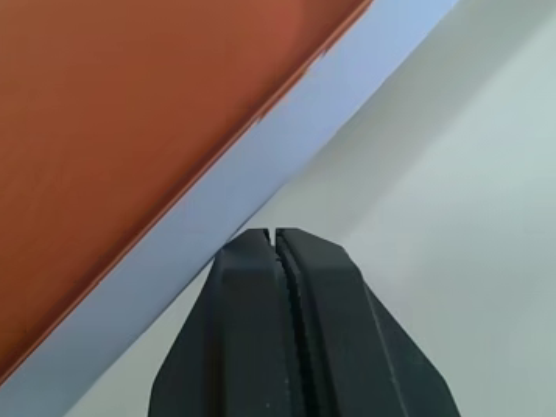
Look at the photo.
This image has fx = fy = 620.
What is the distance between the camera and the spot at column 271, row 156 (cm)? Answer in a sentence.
Relative to the camera, the spot at column 271, row 156 sits at a depth of 9 centimetres.
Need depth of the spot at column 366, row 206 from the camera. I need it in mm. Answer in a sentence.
The spot at column 366, row 206 sits 145 millimetres from the camera.
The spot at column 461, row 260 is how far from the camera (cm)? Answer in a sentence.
Along the camera's viewing axis, the spot at column 461, row 260 is 15 centimetres out.
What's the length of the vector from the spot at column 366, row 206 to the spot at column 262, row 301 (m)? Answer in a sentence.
The segment joining the spot at column 366, row 206 and the spot at column 262, row 301 has a length of 0.07 metres.
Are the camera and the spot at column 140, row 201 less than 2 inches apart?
Nope
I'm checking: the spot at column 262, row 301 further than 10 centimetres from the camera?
Nope
